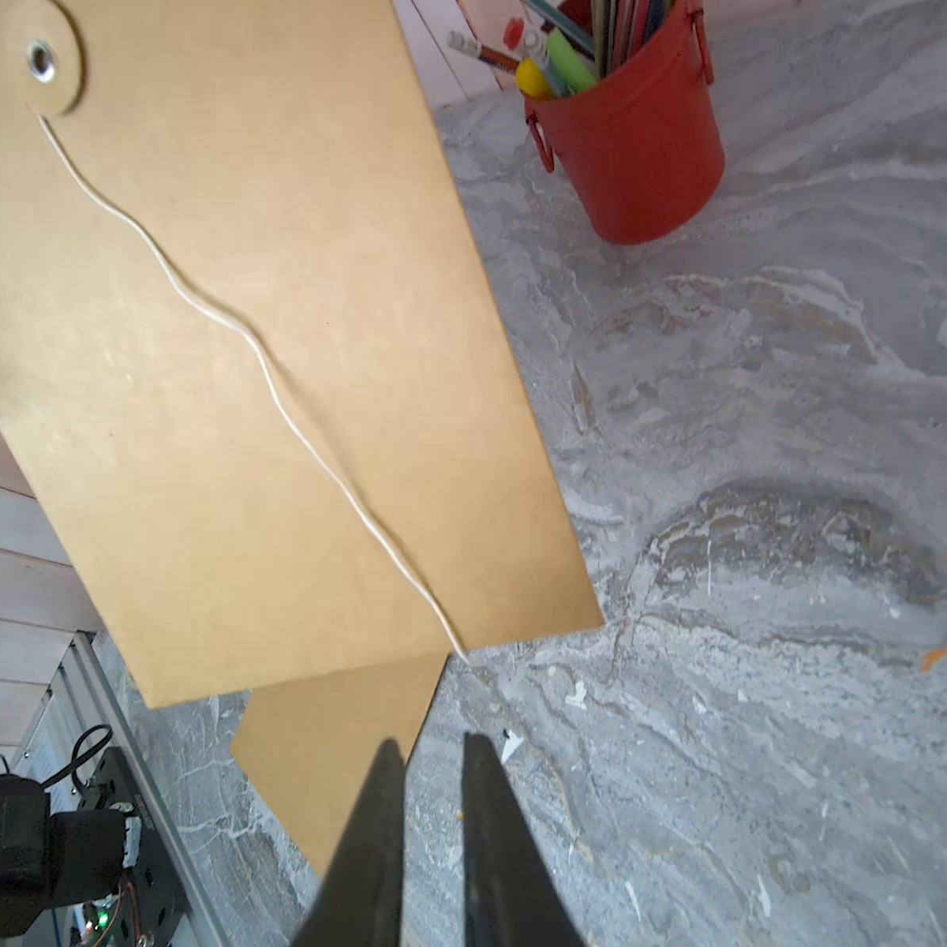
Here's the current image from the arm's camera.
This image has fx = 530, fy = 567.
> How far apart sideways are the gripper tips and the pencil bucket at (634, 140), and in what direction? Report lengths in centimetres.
I'd say 11.2 centimetres to the right.
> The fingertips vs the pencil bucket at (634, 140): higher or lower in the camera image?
In the camera image, the fingertips appear lower than the pencil bucket at (634, 140).
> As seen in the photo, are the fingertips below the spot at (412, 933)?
No.
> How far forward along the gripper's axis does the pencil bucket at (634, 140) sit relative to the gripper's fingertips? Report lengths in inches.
11.6 inches from the fingertips.
